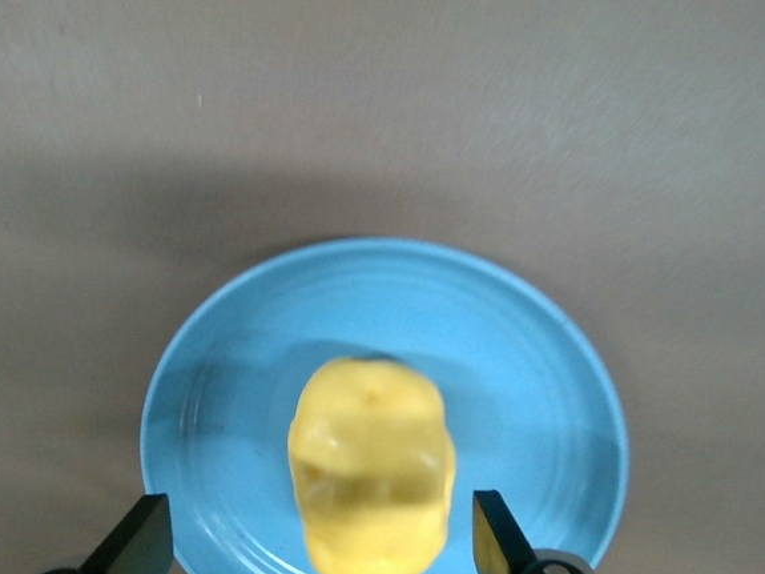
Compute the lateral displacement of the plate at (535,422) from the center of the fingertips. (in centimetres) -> right by 8 centimetres
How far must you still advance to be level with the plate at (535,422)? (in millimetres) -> roughly 49 millimetres
